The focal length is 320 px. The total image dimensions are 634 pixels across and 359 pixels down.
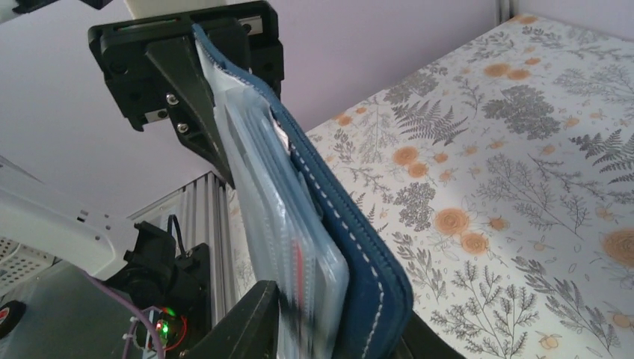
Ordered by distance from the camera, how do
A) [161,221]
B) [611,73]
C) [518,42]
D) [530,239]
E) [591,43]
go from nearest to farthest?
[530,239], [611,73], [591,43], [518,42], [161,221]

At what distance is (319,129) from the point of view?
2.193 feet

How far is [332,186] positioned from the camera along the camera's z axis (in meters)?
0.07

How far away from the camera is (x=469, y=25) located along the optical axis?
0.68 meters

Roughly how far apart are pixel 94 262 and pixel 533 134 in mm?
591

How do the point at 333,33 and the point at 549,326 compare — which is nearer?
the point at 549,326

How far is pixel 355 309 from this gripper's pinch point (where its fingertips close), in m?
0.03

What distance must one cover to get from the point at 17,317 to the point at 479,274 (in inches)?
34.33

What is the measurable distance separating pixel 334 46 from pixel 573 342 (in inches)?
22.53

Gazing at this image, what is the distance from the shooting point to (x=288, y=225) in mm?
72

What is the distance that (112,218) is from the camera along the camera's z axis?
39.0 cm

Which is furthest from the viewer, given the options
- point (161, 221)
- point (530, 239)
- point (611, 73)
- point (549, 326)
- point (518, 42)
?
point (161, 221)

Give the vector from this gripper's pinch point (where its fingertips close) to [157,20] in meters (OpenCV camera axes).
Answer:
(-0.087, -0.120, 0.074)

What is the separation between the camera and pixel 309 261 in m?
0.07

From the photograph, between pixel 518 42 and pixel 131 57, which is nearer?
pixel 131 57

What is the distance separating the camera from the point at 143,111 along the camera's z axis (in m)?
0.19

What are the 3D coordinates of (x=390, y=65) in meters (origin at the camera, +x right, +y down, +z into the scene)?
(0.155, -0.251, 0.687)

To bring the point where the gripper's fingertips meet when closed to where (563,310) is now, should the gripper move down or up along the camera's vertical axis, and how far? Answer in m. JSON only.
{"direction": "down", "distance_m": 0.090}

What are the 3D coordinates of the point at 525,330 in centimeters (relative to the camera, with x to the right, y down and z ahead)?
(20.1, 14.3, 30.8)

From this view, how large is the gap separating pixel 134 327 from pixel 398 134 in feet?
1.76

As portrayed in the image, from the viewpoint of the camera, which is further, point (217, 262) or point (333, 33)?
point (333, 33)

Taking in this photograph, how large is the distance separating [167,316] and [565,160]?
58.3 cm

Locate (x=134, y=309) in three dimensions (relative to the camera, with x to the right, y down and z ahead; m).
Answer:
(-0.256, 0.176, 0.442)

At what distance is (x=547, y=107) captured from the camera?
0.47 meters

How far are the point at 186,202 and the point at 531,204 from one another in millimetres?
626

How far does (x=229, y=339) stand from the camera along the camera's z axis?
0.06m

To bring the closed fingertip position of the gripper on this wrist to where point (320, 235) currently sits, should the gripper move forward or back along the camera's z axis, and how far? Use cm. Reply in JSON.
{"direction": "back", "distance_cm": 2.8}
